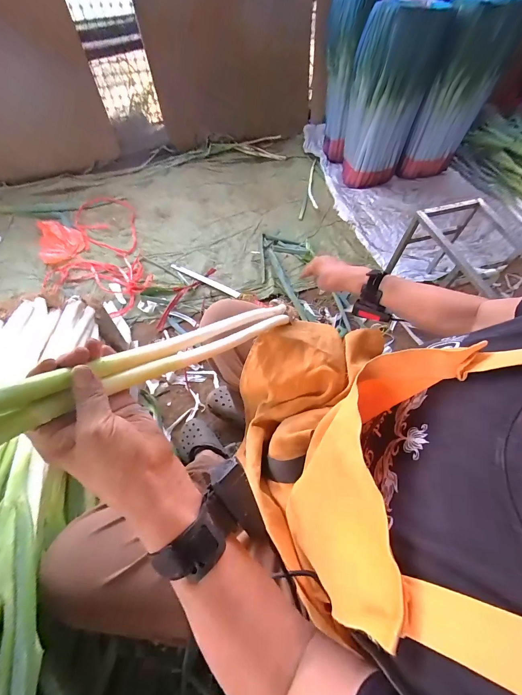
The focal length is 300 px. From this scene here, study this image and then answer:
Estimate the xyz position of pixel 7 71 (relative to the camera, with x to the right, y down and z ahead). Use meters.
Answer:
(-1.078, -1.181, 1.307)

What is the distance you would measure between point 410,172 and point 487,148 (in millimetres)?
424

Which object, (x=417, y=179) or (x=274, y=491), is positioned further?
(x=417, y=179)

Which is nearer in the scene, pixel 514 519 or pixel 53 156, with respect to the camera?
pixel 514 519

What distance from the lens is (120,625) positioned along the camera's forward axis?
34.9 cm

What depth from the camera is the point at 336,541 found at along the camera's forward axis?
222 mm

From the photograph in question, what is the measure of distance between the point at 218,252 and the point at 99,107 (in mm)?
1041

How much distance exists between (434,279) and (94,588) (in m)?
1.345

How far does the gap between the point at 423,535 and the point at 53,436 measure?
0.260m

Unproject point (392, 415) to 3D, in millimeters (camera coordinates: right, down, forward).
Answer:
(114, 58, 260)

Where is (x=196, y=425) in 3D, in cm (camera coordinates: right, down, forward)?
(-17.3, 21.1, 83.4)

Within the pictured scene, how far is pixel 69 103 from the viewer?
1.436m

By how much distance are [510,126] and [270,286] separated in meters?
1.740

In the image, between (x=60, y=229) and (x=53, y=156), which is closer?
(x=60, y=229)

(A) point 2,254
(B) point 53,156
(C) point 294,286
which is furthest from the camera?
(B) point 53,156

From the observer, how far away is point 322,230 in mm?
1333

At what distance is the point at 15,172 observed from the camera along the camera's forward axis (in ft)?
5.386

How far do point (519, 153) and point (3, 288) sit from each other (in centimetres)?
244.9

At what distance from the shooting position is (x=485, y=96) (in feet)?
4.120

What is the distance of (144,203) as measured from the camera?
1461 mm

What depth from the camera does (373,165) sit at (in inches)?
56.39

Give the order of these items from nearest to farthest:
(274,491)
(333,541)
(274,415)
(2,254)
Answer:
(333,541), (274,491), (274,415), (2,254)

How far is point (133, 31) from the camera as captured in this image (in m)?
1.402
